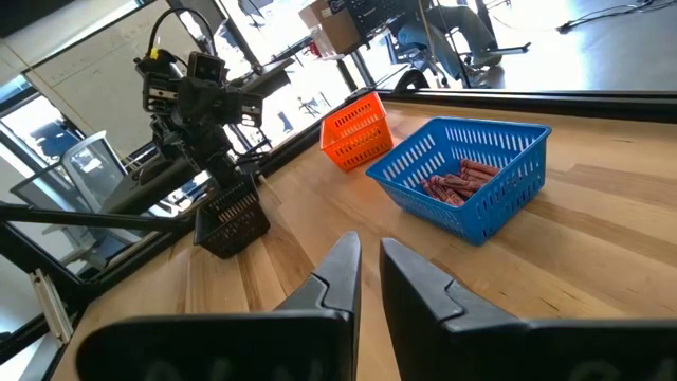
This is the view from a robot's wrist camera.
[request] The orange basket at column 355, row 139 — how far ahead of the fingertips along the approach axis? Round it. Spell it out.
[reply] forty-two centimetres
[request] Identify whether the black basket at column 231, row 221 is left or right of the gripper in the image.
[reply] left
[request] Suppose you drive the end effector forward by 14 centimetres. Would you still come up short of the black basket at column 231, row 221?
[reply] yep
